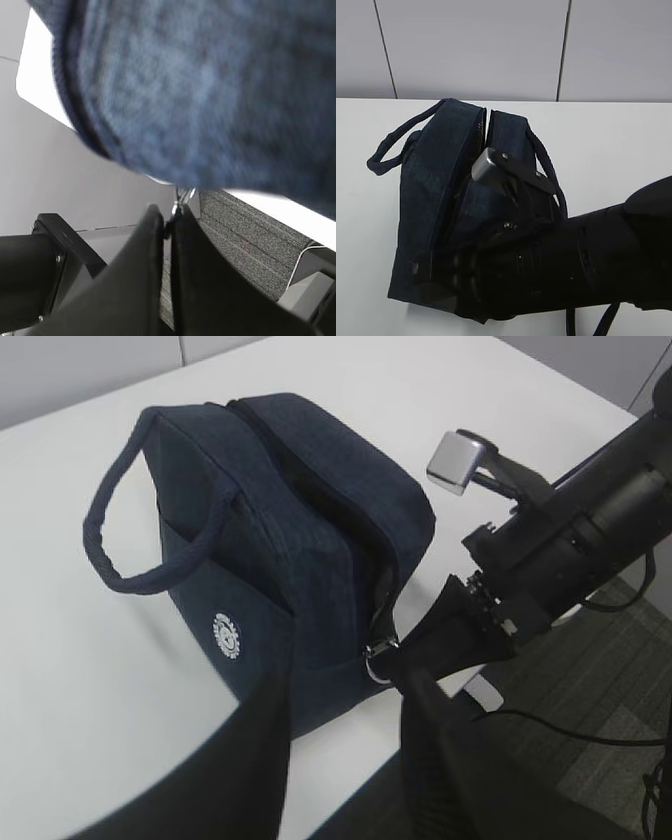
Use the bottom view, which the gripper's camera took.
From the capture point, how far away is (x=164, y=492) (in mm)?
363

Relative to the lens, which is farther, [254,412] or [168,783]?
[254,412]

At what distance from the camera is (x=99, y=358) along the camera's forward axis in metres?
0.661

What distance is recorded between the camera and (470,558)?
56.2 cm

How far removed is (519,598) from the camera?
0.294 m

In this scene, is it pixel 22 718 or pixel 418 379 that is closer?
pixel 22 718

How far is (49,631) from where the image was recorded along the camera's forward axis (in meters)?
0.463

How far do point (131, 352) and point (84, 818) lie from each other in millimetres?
563

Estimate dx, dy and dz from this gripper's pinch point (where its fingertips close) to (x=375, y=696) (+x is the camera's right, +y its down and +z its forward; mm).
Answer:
(33, 80, 338)

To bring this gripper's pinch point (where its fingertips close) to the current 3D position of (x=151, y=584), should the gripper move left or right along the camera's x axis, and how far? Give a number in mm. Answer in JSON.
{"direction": "left", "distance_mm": 123}

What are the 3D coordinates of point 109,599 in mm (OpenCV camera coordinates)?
(-212, 28, 488)

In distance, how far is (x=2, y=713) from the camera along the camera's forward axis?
416 millimetres

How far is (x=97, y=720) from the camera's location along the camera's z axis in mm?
421

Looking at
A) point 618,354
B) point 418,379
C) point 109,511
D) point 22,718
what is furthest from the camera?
point 618,354

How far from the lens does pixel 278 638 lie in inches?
12.57

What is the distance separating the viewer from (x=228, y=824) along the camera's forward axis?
6.4 cm

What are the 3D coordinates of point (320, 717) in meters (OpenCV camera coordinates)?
(-0.011, 0.104, 0.366)

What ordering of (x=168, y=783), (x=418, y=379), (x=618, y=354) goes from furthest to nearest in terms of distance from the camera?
(x=618, y=354) > (x=418, y=379) > (x=168, y=783)

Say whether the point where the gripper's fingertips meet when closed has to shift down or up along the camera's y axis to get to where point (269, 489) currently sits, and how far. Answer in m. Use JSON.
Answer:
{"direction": "up", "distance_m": 0.079}

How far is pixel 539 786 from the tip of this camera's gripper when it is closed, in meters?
0.054

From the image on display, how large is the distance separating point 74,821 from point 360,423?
53.6 cm

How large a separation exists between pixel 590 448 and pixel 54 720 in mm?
695

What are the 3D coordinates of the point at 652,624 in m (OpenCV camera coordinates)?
(0.896, 0.152, 1.476)

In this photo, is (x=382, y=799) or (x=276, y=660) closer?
(x=276, y=660)

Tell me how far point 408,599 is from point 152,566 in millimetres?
257

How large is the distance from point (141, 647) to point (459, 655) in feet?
0.946

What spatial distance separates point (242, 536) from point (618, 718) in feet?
4.287
